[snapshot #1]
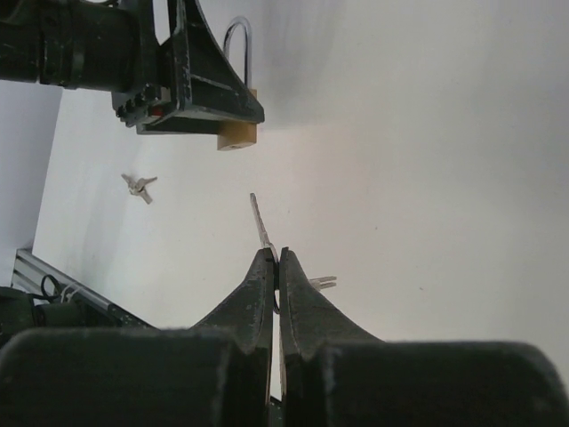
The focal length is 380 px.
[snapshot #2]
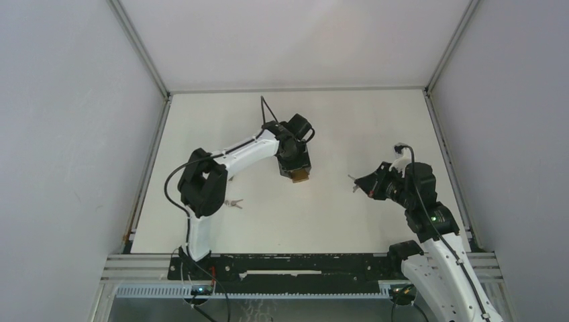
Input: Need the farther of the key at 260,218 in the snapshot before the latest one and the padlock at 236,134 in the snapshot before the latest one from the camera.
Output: The key
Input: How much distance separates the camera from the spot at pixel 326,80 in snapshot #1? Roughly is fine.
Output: 0.37m
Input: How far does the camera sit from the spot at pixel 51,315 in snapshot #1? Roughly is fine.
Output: 0.53m
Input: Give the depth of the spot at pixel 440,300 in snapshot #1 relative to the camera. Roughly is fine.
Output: 0.29m
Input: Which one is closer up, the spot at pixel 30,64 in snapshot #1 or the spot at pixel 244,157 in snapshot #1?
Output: The spot at pixel 30,64 in snapshot #1
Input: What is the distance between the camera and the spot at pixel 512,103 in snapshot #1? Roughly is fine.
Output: 0.27m
